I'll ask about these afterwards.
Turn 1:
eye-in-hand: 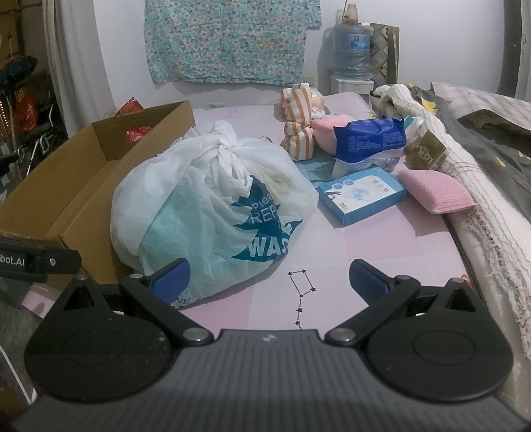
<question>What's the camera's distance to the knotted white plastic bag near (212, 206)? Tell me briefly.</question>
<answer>Roughly 215 mm.</answer>
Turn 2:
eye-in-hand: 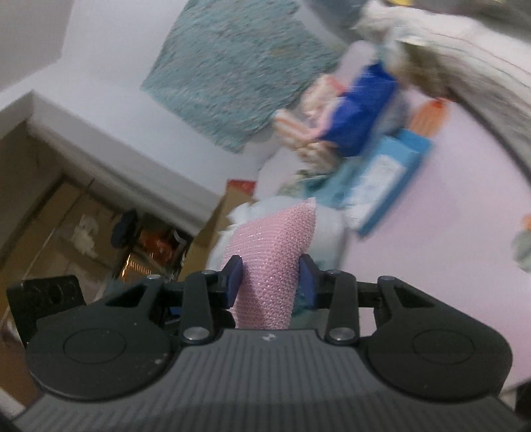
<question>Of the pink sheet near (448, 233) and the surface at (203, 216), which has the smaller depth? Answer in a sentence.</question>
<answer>The pink sheet near (448, 233) is closer.</answer>
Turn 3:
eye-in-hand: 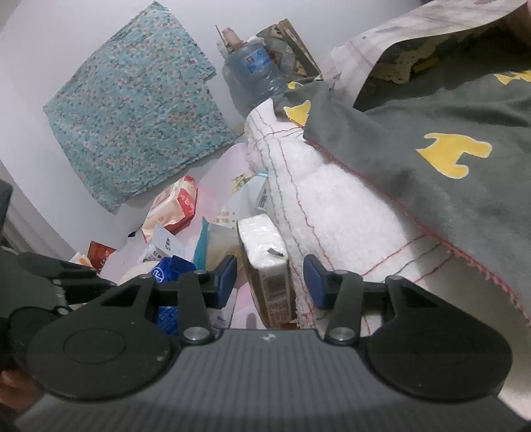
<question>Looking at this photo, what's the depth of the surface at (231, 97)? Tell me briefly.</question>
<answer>Approximately 1499 mm.</answer>
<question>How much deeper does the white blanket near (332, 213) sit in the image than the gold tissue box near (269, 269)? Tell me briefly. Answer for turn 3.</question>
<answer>22 mm behind.</answer>
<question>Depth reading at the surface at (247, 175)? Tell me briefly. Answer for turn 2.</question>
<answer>2131 mm from the camera.</answer>
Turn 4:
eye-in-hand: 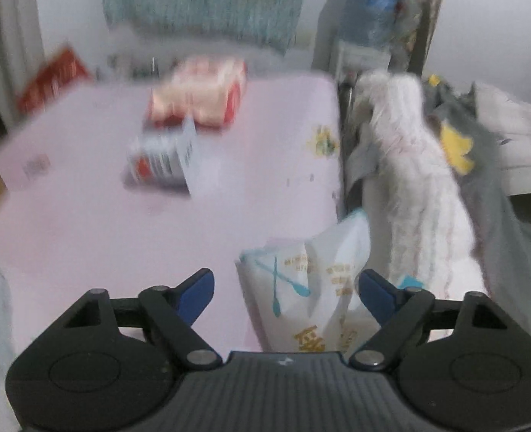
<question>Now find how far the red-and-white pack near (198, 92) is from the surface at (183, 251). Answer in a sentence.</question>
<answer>It's about 176 mm.</answer>
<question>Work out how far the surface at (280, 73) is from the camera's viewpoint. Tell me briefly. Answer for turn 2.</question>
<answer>1657 mm.</answer>
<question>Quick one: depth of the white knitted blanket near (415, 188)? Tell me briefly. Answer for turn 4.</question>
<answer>159 mm from the camera.</answer>
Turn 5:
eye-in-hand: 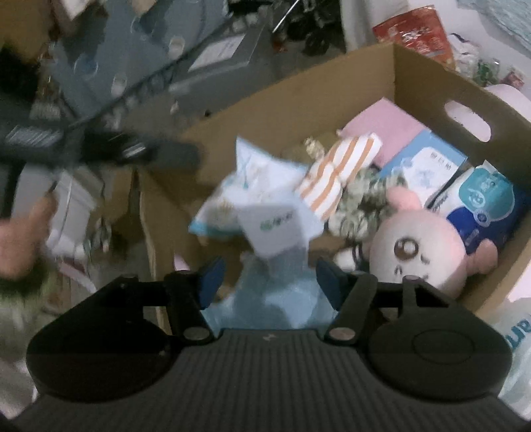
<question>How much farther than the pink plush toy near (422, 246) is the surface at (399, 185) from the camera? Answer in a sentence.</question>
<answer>The gap is 87 mm.</answer>
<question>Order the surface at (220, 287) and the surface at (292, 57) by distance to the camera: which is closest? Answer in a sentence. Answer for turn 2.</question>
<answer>The surface at (220, 287) sits closer.</answer>
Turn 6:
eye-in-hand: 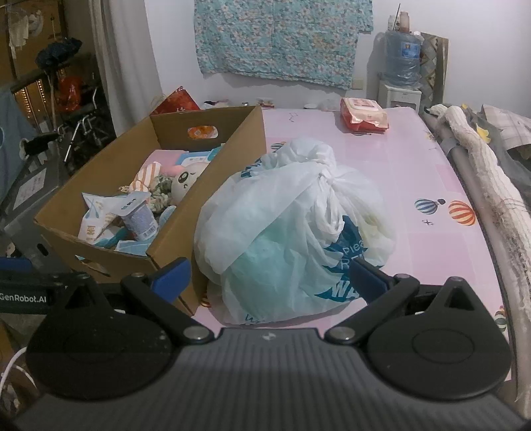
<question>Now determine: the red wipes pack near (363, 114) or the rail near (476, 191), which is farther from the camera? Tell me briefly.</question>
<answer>the red wipes pack</answer>
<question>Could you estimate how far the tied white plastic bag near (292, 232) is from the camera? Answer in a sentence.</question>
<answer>It's roughly 222 mm from the lens.</answer>
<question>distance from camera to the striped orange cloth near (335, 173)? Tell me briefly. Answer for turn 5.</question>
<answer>Somewhere near 278 mm.</answer>
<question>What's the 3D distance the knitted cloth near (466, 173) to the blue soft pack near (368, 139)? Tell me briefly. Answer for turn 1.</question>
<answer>Looks like 170 mm.</answer>
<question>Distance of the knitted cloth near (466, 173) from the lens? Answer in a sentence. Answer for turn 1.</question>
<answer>The depth is 286 mm.</answer>
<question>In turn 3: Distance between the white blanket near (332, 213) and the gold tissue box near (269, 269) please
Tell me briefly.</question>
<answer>Roughly 51 mm in a straight line.</answer>
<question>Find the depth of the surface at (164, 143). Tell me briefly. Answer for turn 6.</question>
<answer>565 mm from the camera.</answer>
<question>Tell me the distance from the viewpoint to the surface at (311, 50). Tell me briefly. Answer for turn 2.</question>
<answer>Close to 1504 mm.</answer>
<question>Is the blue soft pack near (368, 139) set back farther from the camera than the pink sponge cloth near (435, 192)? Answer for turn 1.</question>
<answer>Yes</answer>
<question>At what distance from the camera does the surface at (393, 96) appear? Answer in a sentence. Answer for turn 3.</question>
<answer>It's roughly 188 mm from the lens.</answer>
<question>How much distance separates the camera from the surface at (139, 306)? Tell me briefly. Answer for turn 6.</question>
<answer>68 mm from the camera.</answer>
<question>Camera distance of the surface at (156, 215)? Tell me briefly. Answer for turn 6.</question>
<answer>Estimated at 403 mm.</answer>
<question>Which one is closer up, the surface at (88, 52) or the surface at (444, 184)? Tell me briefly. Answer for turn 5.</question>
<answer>Going with the surface at (444, 184).</answer>
